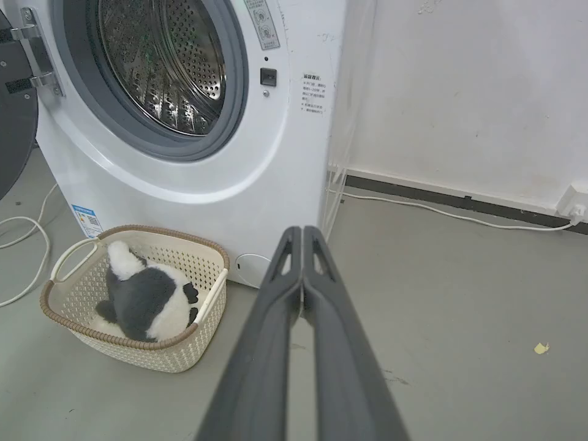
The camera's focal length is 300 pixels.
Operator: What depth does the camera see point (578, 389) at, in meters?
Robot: Close to 0.563 m.
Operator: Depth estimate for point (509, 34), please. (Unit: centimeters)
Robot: Looks like 68.8 cm.
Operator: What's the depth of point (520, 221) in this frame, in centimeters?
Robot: Roughly 94.4 cm from the viewpoint.
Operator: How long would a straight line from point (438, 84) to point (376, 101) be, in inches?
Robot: About 6.6 in apart.
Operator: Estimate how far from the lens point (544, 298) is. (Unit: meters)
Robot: Around 0.728 m.
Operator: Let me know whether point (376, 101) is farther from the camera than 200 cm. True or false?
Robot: False
